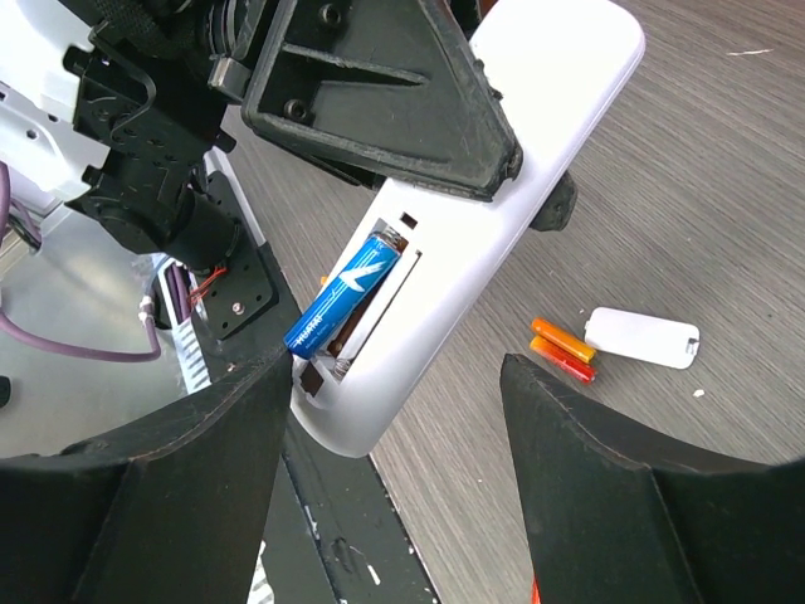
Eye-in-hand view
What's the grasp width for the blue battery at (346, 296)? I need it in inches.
Somewhere near 0.4 in.
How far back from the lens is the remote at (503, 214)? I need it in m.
I'd estimate 0.121 m.
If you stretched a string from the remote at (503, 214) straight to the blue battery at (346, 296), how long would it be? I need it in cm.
I'd say 4.8 cm.
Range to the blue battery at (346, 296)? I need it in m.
Its depth is about 0.138 m.
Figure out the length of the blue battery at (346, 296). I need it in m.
0.045 m end to end.
